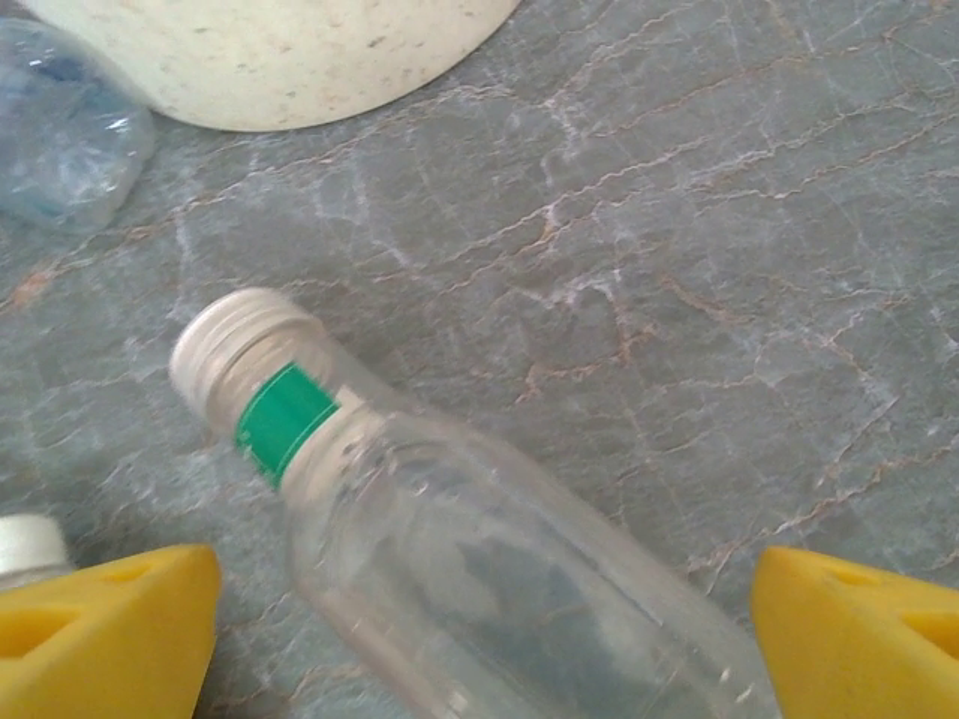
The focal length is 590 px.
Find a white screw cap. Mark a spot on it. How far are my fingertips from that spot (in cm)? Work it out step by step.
Where the fingertips would meet: at (488, 574), depth ≈ 9.3 cm
White screw cap: at (32, 538), depth ≈ 15.7 cm
Forward = object depth − fingertip depth = 15.7 − 9.3 = 6.4 cm
Right of the fingertips ≈ -12.3 cm
Down from the fingertips ≈ 1.5 cm
Straight-line distance = √(forward² + right² + down²) = √(6.4² + (-12.3)² + 1.5²) = 13.9 cm
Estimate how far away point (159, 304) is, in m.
0.210
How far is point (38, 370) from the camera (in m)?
0.209
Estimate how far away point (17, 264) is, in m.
0.223
